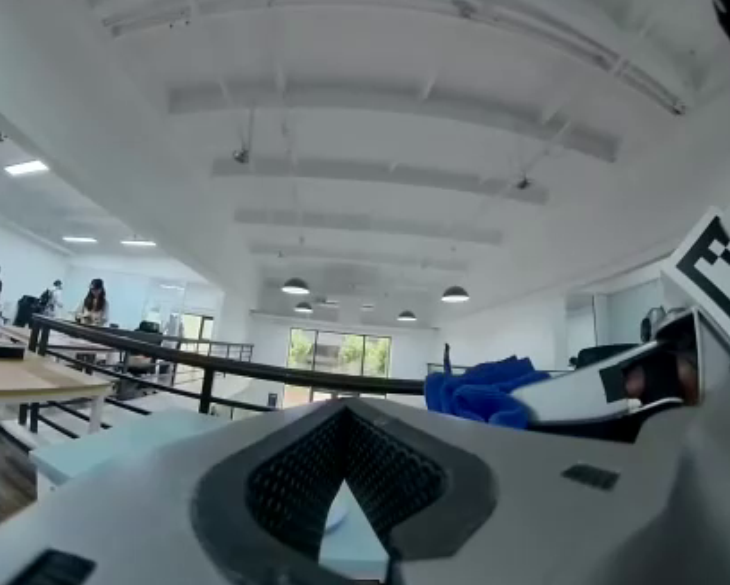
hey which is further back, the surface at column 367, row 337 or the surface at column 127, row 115 The surface at column 367, row 337.
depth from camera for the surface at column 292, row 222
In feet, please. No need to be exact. About 17 feet.
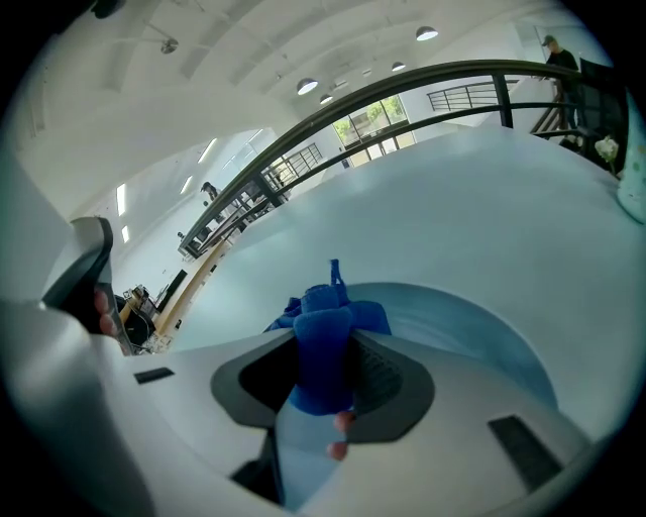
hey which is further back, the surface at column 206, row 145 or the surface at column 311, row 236 The surface at column 206, row 145.
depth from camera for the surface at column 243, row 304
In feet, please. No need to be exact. About 1 foot.
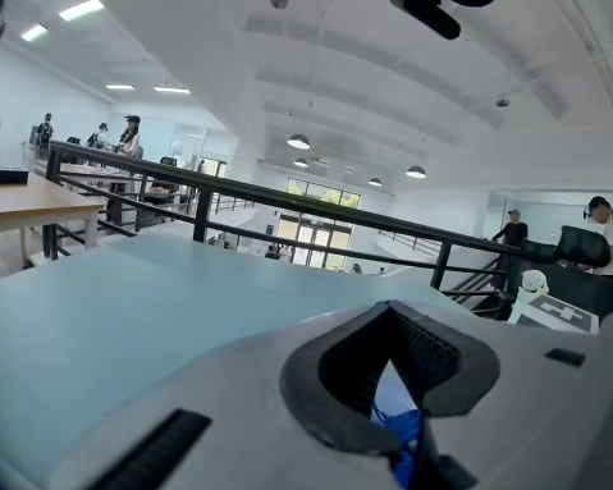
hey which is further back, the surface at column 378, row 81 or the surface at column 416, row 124 The surface at column 416, row 124.
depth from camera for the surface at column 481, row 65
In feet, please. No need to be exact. About 5 feet.
